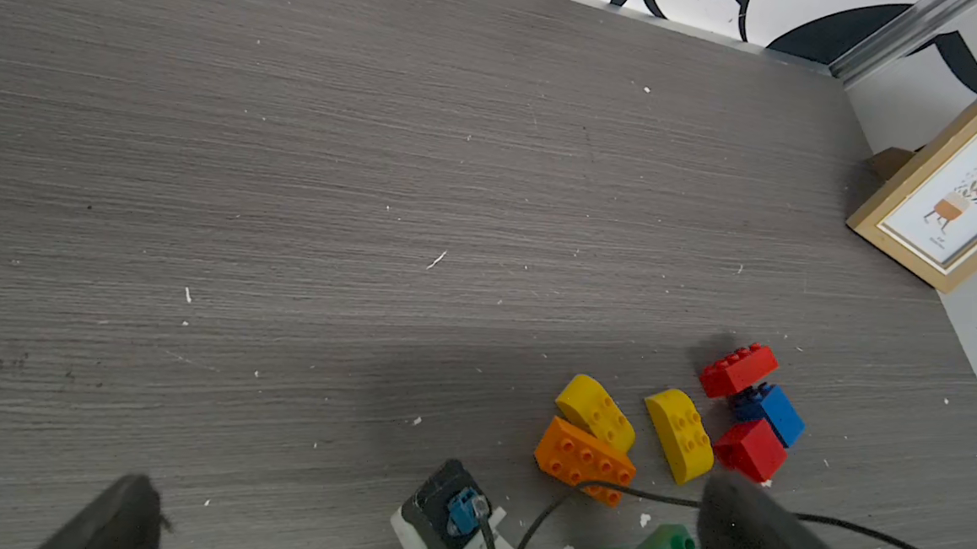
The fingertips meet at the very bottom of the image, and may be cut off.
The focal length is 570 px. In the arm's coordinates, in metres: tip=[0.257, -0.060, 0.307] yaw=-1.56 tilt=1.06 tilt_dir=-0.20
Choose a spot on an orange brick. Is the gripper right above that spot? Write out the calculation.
Orange brick: pixel (583, 460)
Going straight down, the gripper lands at: (241, 547)
Offset right in the picture ≈ 0.223 m
Offset up in the picture ≈ 0.051 m
Picture right, in the arm's axes = (cos(yaw), sin(yaw)) = (cos(-1.56), sin(-1.56)) = (0.011, -1.000)
Picture up, in the arm's axes = (-sin(yaw), cos(yaw)) = (1.000, 0.011)
Move = offset right × picture right + offset up × picture up = 0.223 × (0.011, -1.000) + 0.051 × (1.000, 0.011) = (0.053, -0.222) m
Target = tip + move = (0.257, -0.060) + (0.053, -0.222) = (0.310, -0.282) m
Distance to move = √(0.053² + (-0.222)²) = 0.228 m
Lined up (within 0.02 m)? 0.228 ≥ 0.02, so no
